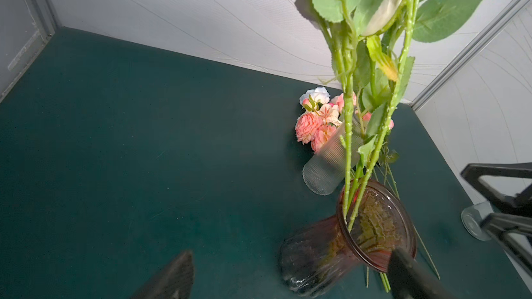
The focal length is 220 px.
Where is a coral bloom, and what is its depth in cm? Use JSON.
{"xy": [307, 123], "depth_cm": 51.0}
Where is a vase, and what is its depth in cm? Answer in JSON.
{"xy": [324, 250], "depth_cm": 27.7}
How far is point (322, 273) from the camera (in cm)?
29.1
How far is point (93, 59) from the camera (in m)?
0.477
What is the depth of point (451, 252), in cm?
52.6
